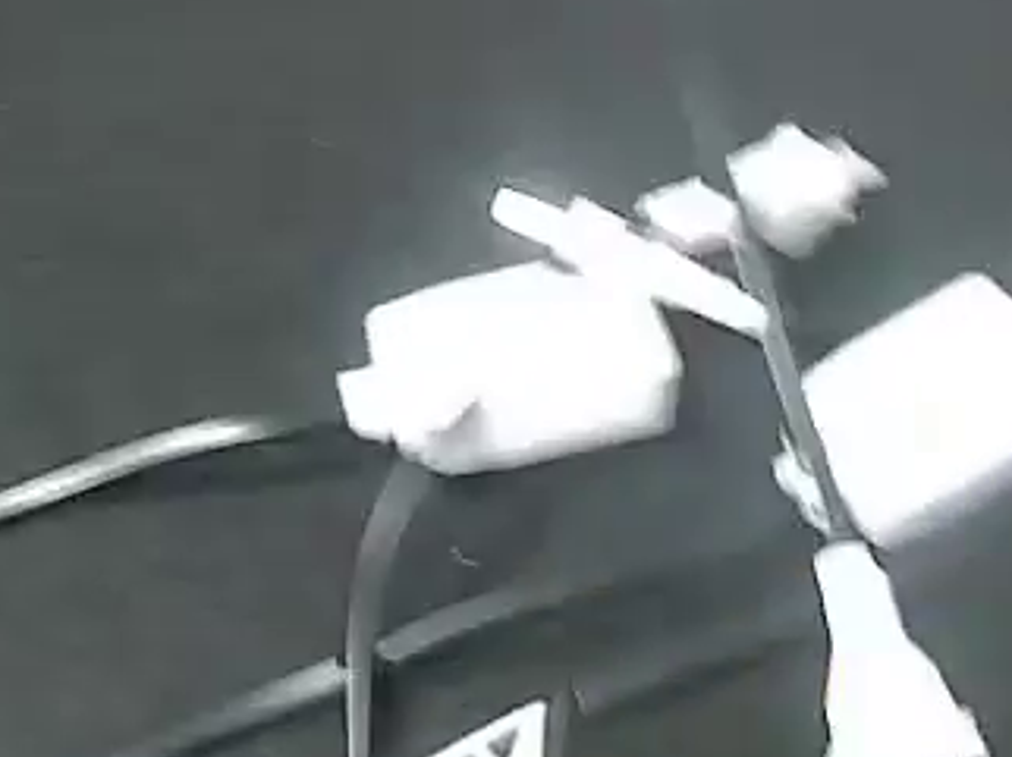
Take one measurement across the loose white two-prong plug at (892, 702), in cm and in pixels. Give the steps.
True size ≈ 2.2 cm
Endpoints: (823, 707), (952, 699)
Size in the image = √((952 − 823)² + (707 − 699)²) = 129 px
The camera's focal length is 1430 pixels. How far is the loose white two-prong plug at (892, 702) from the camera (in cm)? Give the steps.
Distance = focal length × true size ÷ size in the image = 1430 × 2.2 ÷ 129 = 24.4 cm
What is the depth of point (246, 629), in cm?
25.0
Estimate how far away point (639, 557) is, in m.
0.259
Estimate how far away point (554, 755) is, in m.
0.117
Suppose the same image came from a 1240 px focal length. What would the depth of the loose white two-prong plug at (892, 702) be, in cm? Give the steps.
Distance = focal length × true size ÷ size in the image = 1240 × 2.2 ÷ 129 = 21.1 cm
